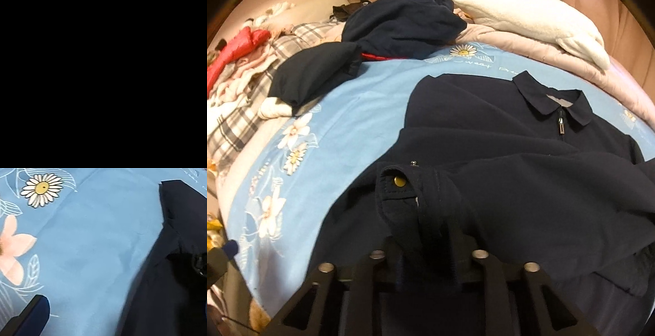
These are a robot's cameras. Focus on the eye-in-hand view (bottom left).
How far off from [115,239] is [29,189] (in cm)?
14.4

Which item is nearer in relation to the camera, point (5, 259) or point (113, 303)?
point (5, 259)

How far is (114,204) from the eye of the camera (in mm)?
301

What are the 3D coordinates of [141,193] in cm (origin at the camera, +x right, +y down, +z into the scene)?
(7.1, -11.3, 34.7)

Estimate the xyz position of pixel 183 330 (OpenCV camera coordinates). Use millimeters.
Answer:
(103, 106, 220)

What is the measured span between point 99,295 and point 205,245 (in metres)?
0.202

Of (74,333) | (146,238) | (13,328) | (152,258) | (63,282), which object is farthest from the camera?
(146,238)

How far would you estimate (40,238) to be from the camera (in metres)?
0.221

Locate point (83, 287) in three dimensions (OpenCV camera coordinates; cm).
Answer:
(-2.3, 3.9, 21.1)

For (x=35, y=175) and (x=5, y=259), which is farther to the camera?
(x=35, y=175)

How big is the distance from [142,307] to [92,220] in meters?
0.136

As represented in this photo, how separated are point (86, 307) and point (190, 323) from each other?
0.477 feet

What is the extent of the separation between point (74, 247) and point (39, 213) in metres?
0.066

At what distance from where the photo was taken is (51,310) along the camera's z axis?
0.604 feet

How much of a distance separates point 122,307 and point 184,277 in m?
0.114

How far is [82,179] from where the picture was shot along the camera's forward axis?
0.988 ft

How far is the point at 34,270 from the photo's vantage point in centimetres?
19.8

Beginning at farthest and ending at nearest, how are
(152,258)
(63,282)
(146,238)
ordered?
(146,238) > (152,258) > (63,282)

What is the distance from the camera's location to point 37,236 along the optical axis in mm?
221

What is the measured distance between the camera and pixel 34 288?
18.8 centimetres

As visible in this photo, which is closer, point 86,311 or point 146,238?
point 86,311

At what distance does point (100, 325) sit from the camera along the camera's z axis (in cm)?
19.4

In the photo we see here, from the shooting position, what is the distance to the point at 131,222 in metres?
0.296
